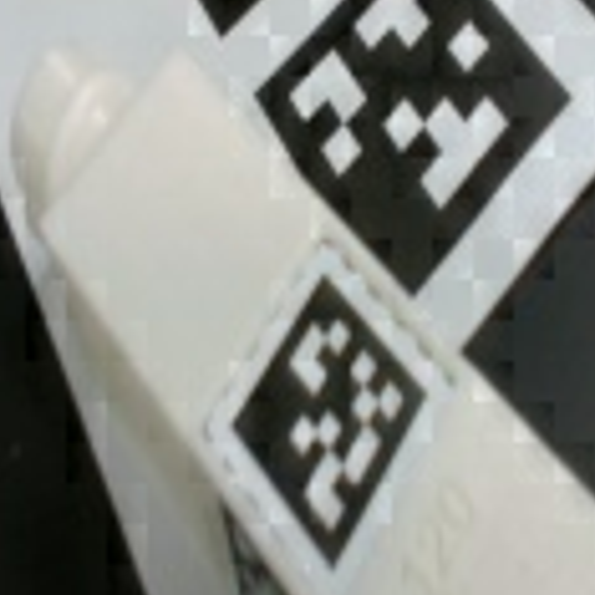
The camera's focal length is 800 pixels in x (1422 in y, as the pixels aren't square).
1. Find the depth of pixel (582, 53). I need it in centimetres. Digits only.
16.9
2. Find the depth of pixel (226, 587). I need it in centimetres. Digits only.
13.5
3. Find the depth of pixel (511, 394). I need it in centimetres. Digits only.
14.3
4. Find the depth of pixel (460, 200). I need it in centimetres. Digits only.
16.0
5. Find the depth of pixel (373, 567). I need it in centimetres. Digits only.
10.7
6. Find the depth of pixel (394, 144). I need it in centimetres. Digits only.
16.7
